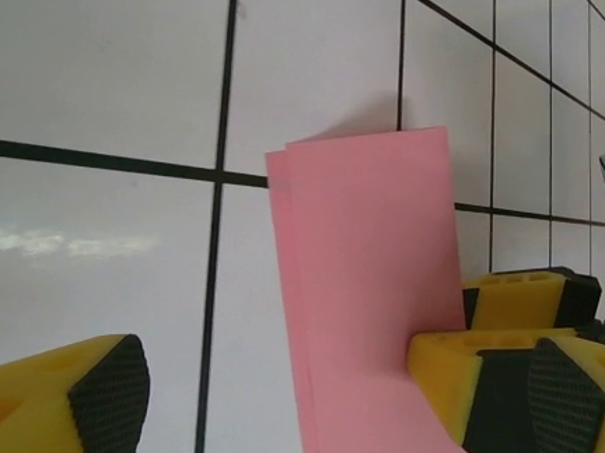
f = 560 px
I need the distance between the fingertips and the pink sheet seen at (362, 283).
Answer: 0.126 m
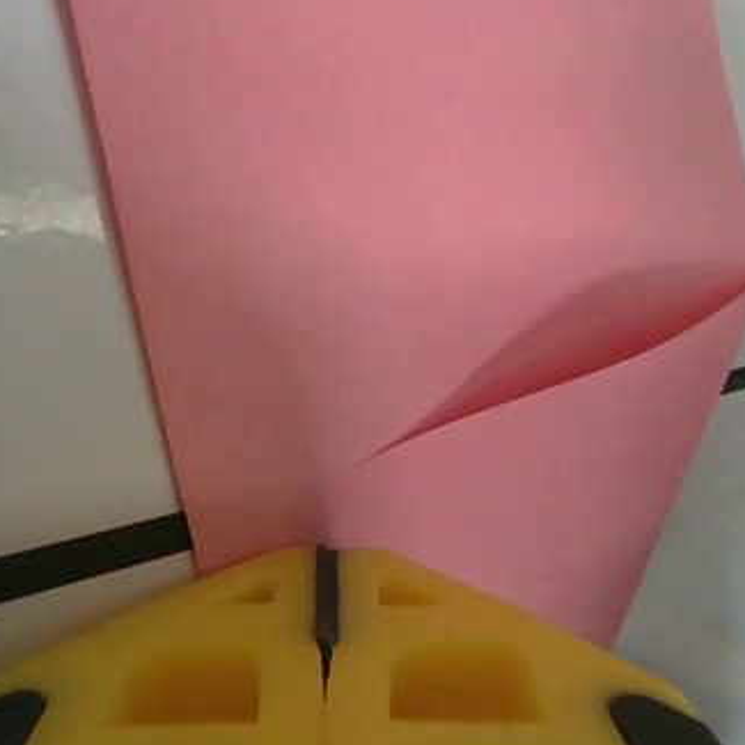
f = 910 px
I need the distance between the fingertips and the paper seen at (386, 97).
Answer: 0.052 m
